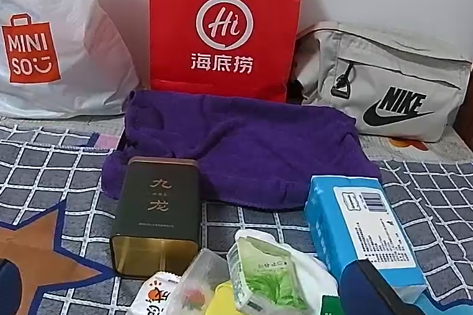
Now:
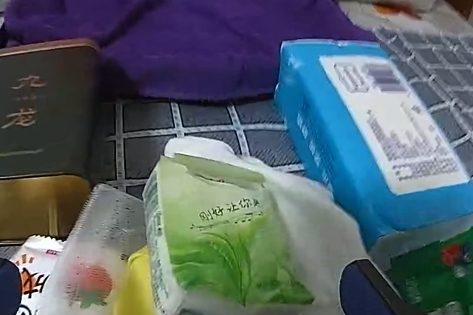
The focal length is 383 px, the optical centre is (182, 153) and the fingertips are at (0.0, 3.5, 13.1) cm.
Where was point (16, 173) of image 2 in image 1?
[158, 236]
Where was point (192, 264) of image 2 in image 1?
[255, 283]
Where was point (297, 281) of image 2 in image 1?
[301, 300]
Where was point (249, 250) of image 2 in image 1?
[280, 283]
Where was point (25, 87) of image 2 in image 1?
[159, 187]
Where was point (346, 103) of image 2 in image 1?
[344, 217]
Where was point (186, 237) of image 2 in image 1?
[252, 273]
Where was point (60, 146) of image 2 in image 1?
[185, 225]
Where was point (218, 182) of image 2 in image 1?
[267, 253]
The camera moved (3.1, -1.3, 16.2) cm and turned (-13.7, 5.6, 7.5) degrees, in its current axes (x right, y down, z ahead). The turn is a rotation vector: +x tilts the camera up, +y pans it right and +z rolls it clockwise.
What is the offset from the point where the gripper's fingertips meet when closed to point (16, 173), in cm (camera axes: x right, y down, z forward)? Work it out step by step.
Same point in image 1: (158, 236)
Lens distortion: too large to triangulate
Estimated depth ≈ 16.8 cm
Right of the camera ≈ -7.8 cm
Down from the camera ≈ 0.9 cm
Offset = (right, down, depth) - fingertips = (-7.8, 0.9, 16.8) - (0.0, 3.5, 13.1) = (-7.8, -2.6, 3.7) cm
Between the fingers? no
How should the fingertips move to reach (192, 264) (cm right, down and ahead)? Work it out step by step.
Same point in image 1: (255, 283)
Lens distortion: too large to triangulate
Estimated depth ≈ 12.0 cm
Right of the camera = (x - centre x) × depth / focal length = (192 - 182) × 12.0 / 383 = 0.3 cm
Down from the camera = (y - centre y) × depth / focal length = (264 - 153) × 12.0 / 383 = 3.5 cm
Offset = (right, down, depth) - fingertips = (0.3, 3.5, 12.0) - (0.0, 3.5, 13.1) = (0.3, 0.0, -1.1) cm
Between the fingers? yes
